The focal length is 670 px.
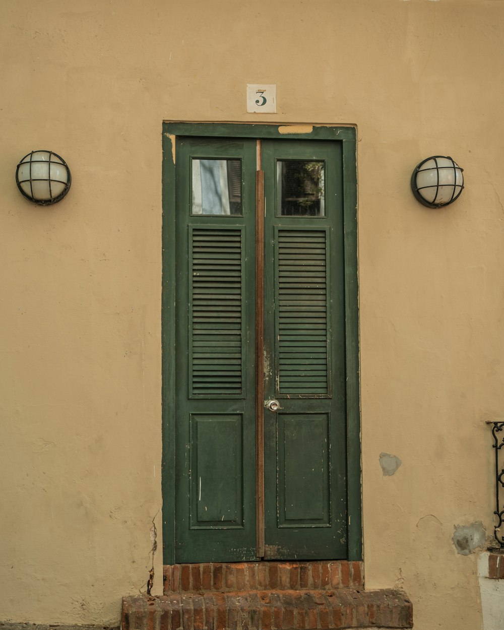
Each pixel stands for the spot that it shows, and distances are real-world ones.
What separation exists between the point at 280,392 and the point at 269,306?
1.84 feet

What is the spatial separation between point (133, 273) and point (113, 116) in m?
1.02

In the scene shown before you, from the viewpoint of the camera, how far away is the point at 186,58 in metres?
4.37

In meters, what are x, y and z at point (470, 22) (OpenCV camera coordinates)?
(1.46, -1.96, 4.51)

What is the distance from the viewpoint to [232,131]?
4.38 metres

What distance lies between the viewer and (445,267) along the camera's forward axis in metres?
4.41

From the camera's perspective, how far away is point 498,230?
4457 millimetres

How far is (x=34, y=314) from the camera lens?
4203mm

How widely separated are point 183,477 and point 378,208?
214 centimetres

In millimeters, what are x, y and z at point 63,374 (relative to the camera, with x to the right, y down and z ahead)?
(-1170, 370, 4184)

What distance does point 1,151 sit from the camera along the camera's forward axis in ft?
14.0

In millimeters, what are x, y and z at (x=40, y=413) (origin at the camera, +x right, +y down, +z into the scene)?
(-1303, 604, 4160)

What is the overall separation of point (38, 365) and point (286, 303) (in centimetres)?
161

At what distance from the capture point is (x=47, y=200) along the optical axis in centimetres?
420

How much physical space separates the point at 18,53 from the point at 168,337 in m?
2.04

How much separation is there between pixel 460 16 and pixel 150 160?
228 centimetres

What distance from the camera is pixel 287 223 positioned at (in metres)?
4.43

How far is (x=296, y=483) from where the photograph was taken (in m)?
4.30
